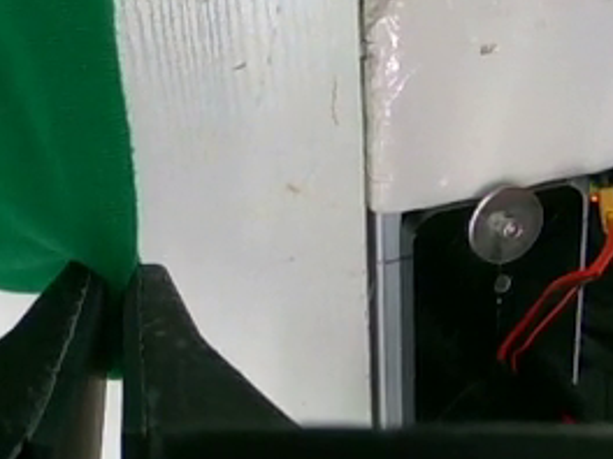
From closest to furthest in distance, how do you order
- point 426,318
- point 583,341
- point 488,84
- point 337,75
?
point 337,75, point 488,84, point 426,318, point 583,341

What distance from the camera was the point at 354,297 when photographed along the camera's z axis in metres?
0.339

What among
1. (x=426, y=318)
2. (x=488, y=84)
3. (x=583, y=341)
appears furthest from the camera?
(x=583, y=341)

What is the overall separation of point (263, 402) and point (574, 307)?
1.005 feet

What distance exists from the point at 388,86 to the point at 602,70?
0.083 meters

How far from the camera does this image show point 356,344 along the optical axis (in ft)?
1.137

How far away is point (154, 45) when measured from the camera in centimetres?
27.6

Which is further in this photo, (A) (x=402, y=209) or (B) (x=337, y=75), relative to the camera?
(A) (x=402, y=209)

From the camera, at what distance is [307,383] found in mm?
346

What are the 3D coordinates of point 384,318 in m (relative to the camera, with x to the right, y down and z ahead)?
(0.028, 0.033, 0.351)

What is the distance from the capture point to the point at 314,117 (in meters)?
0.306

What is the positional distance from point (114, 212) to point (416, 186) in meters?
0.198

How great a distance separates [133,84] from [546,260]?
178 mm

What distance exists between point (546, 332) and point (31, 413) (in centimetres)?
31.8

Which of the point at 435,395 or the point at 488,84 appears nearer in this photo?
the point at 488,84

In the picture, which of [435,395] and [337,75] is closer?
[337,75]

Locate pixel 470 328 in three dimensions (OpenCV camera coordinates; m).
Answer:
(0.061, 0.038, 0.368)

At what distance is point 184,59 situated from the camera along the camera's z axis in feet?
0.921

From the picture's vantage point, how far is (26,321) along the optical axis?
0.363 feet

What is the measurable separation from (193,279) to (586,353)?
0.172 m

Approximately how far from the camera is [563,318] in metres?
0.380

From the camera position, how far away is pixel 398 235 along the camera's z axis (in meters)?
0.339

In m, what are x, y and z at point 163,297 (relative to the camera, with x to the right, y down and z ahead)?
(-0.020, 0.010, 0.127)
